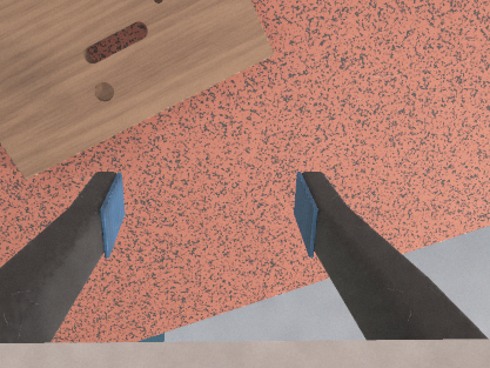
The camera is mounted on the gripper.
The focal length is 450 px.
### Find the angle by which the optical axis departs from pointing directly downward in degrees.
22

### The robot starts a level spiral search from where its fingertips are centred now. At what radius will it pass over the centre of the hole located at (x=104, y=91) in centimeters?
5.2

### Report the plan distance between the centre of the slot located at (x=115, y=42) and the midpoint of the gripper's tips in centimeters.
6.1

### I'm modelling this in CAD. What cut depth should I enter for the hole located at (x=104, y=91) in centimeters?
0.4

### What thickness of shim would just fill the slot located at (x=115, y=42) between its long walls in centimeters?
0.8

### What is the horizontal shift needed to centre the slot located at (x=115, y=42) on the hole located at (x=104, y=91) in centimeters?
2.3

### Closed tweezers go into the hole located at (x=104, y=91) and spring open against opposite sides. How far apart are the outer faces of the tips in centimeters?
0.9

